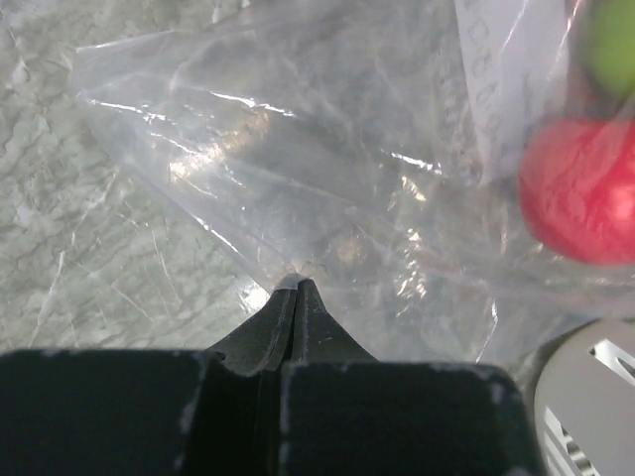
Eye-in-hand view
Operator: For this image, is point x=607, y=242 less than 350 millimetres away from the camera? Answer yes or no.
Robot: Yes.
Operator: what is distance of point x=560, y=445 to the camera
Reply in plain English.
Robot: It's roughly 292 millimetres from the lens.
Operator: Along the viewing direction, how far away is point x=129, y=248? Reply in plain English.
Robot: 236 millimetres or so.
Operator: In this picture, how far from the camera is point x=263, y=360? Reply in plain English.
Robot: Depth: 74 millimetres.
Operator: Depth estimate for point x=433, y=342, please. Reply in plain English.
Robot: Somewhere near 273 millimetres.
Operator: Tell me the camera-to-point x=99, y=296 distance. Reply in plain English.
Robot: 245 millimetres or so.
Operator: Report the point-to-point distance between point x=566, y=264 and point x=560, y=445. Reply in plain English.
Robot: I'd say 145 millimetres.
